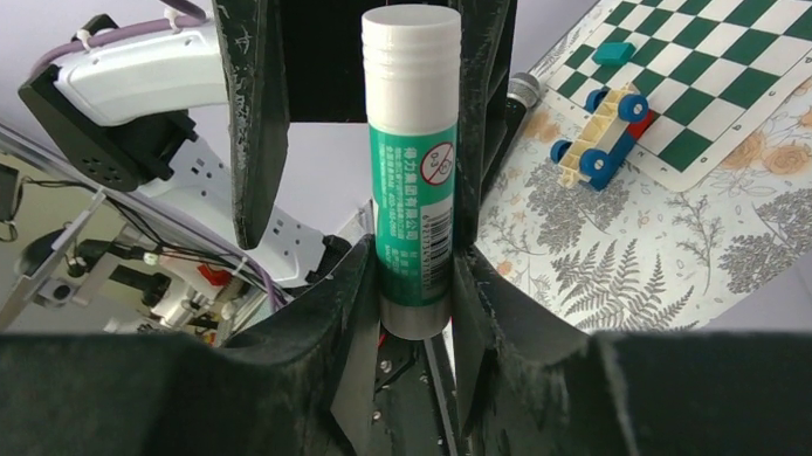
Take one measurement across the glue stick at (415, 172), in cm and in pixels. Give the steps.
Physical span ~ 1.8 cm
Opposite edges: (372, 172), (453, 172)
Span in the image = 453 - 372 = 81 px
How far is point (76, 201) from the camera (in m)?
0.858
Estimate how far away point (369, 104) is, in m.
0.104
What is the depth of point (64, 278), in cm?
88.6
